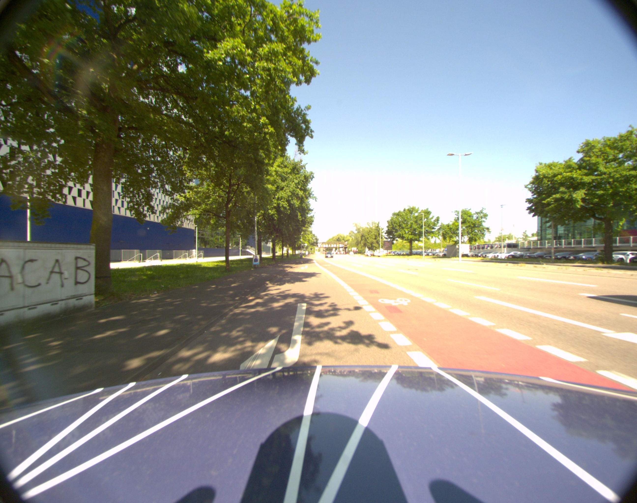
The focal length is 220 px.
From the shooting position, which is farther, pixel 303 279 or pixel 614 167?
pixel 614 167

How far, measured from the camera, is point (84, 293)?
5188mm

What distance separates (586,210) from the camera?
2111 cm

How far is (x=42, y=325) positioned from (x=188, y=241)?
116 ft

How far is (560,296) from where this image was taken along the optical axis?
7.24 metres

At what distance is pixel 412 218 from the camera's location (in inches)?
2283

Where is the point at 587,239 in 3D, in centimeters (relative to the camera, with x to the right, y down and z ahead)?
(4271, -233, 3570)

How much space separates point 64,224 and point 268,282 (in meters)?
19.4

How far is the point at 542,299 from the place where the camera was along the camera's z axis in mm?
6989

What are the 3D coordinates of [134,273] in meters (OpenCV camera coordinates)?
(-10.81, 1.13, 13.03)

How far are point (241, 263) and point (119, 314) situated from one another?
23.1 metres

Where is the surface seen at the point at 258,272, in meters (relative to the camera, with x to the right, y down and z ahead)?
(-4.82, 1.44, 17.65)

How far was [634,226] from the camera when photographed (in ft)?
63.9

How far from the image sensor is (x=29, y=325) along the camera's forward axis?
164 inches

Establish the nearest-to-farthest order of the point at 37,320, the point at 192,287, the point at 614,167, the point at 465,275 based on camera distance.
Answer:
the point at 37,320 → the point at 192,287 → the point at 465,275 → the point at 614,167

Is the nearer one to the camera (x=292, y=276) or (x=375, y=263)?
(x=292, y=276)

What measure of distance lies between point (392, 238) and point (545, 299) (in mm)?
60629

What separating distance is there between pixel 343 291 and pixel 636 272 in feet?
24.9

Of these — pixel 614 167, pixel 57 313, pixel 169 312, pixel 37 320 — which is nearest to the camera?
pixel 37 320

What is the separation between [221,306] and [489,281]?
38.9 ft

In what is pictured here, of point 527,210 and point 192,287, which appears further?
point 527,210

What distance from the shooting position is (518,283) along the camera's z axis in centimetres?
988

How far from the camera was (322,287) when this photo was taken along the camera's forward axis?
10459 millimetres
